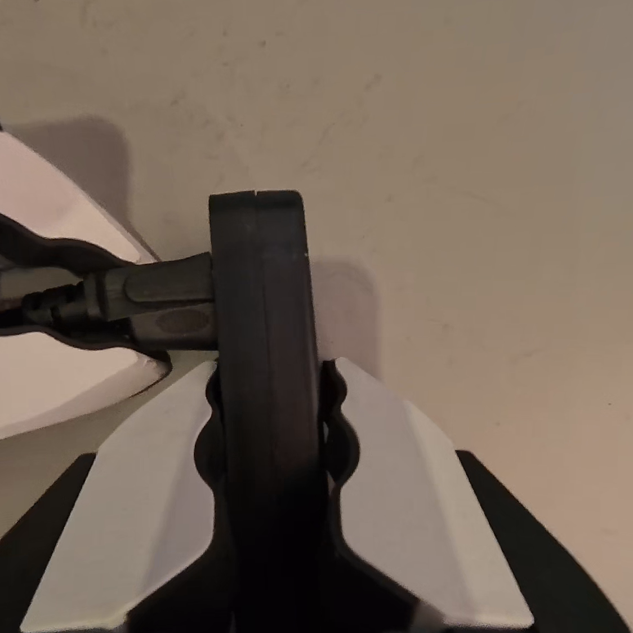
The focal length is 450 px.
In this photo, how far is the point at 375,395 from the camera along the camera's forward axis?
113 millimetres

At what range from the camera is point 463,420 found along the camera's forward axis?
14.6 cm

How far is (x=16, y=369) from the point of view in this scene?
0.096 metres

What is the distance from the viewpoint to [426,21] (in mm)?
184

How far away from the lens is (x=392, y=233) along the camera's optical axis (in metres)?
0.162

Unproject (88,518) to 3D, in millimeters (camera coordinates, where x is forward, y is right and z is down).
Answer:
(71, -40, 36)

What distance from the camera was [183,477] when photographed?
0.269ft

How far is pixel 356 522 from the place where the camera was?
7.4cm

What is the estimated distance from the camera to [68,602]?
0.185ft

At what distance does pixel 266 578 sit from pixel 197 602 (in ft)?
0.133

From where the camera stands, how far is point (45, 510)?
0.072m

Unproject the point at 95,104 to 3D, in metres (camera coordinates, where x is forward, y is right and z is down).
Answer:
(0.167, -0.077, -0.070)

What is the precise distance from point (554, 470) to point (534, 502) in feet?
0.039

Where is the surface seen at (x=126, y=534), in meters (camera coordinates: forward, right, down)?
(0.068, -0.032, 0.037)

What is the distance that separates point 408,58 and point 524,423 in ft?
0.430
